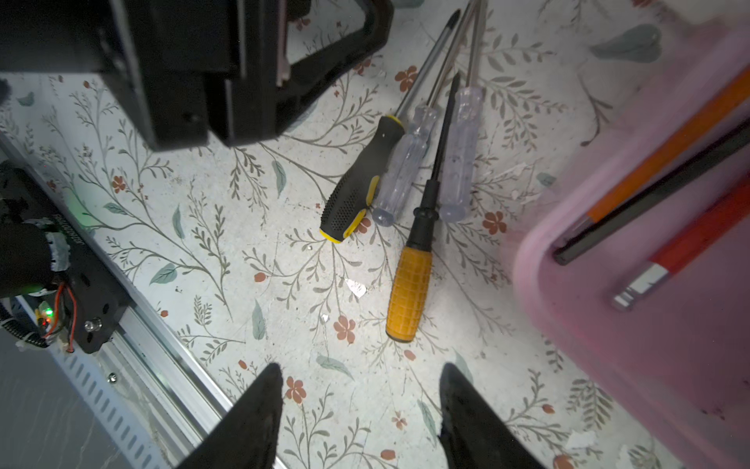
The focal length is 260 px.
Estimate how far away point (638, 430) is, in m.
0.150
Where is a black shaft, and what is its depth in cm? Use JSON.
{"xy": [644, 206], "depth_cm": 14.0}
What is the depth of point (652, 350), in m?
0.145
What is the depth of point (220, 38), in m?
0.060
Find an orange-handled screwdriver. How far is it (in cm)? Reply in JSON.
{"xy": [415, 262], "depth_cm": 16.0}
